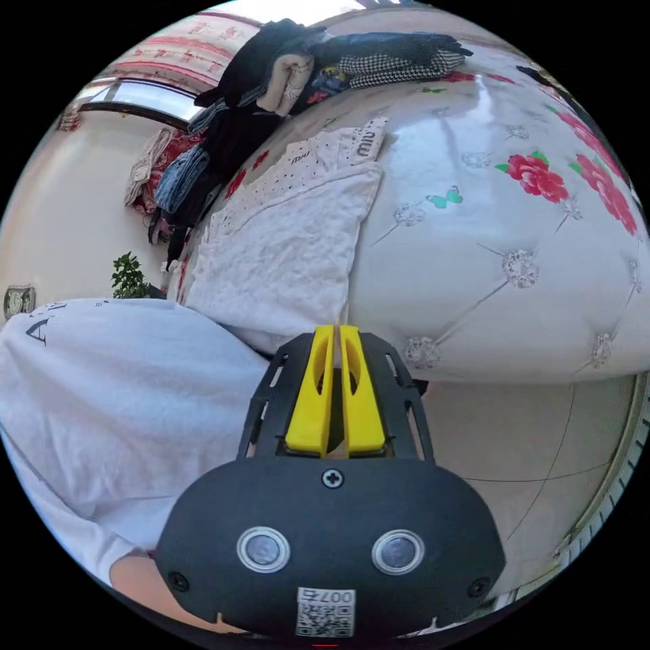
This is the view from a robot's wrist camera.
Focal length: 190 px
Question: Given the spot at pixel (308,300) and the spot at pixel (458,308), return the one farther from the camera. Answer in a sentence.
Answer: Between the spot at pixel (308,300) and the spot at pixel (458,308), the more distant from the lens is the spot at pixel (308,300).

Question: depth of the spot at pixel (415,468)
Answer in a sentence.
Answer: The z-distance from the camera to the spot at pixel (415,468) is 0.045 meters.

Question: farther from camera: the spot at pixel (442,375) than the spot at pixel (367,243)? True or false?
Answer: False

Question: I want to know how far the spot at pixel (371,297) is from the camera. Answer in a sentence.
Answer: The camera's distance to the spot at pixel (371,297) comes out to 0.198 meters.

